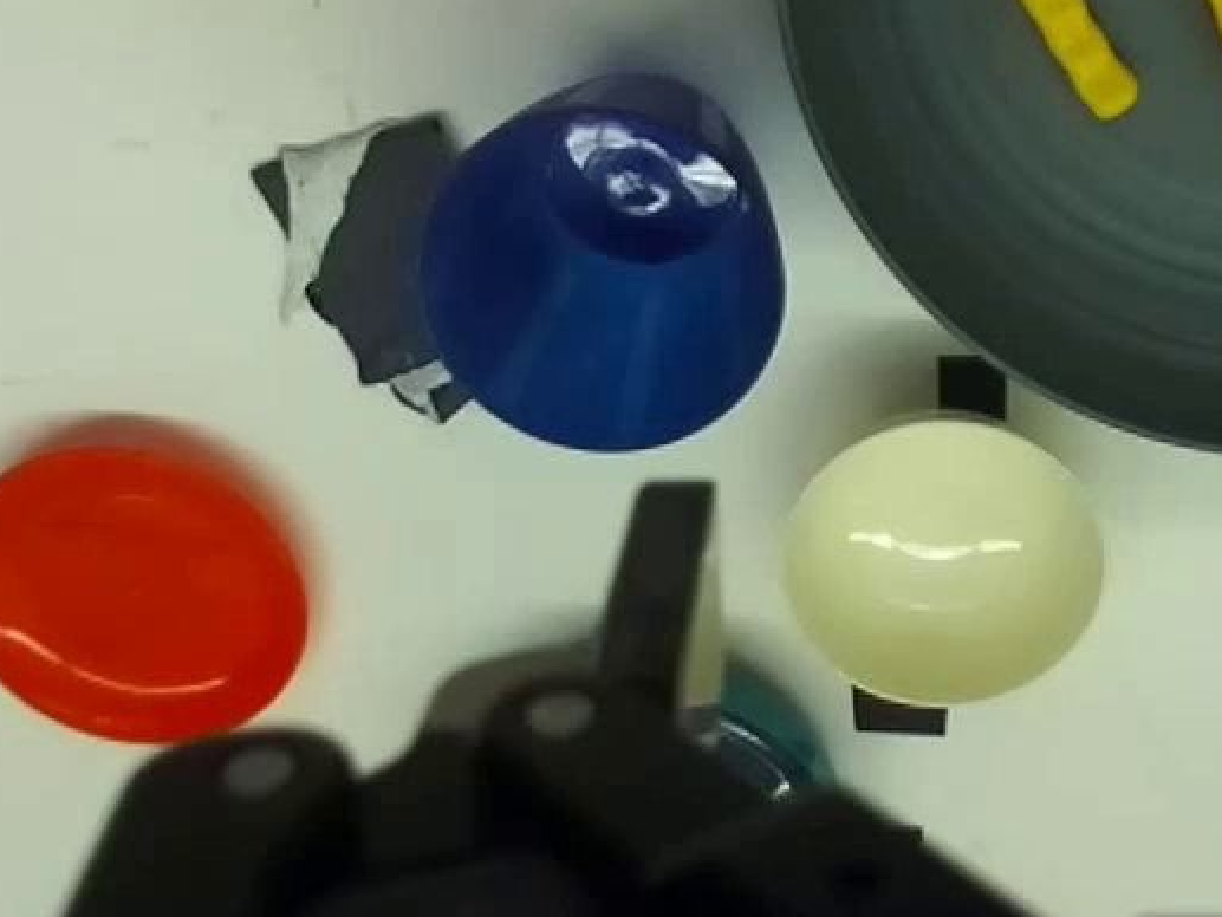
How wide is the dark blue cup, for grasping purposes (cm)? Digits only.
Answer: 7.9
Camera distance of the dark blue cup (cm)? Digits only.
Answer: 40.2
